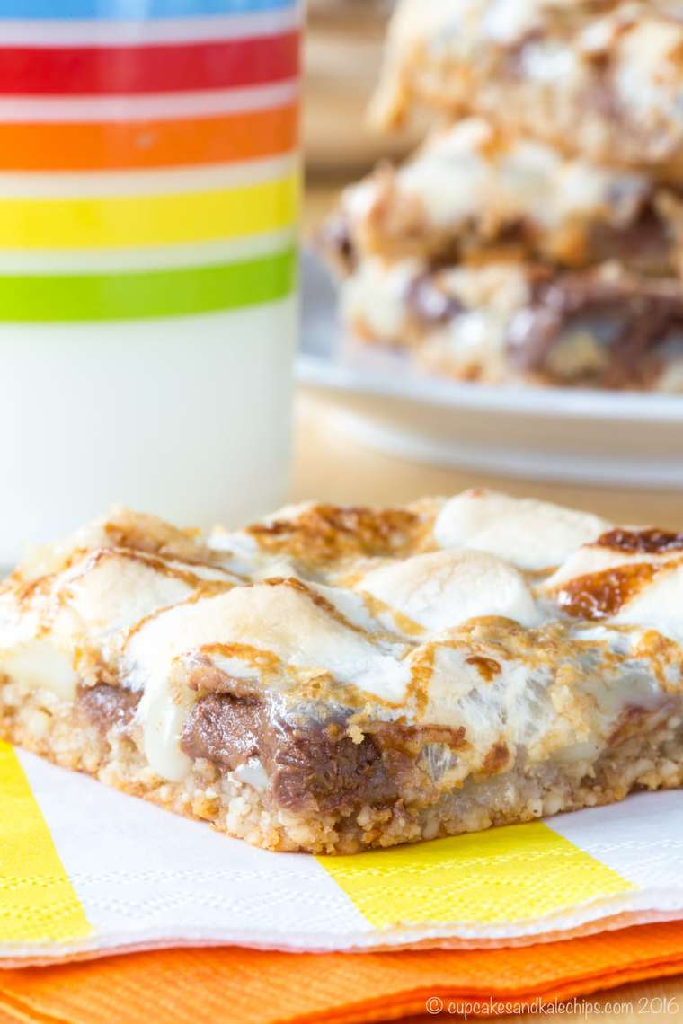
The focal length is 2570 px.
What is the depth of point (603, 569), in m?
0.38
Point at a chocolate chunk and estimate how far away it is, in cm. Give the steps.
Position in the image: (292, 754)
Edge pixels: (188, 719), (396, 790)
Span in pixels = sqrt((396 - 188)^2 + (790 - 719)^2) = 220 px
Actual span ≈ 2.9 cm
Depth = focal length * actual span / span in pixels = 2570 * 2.9 / 220 = 33.9 cm
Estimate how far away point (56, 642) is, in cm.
36.8
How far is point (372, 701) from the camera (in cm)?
33.9
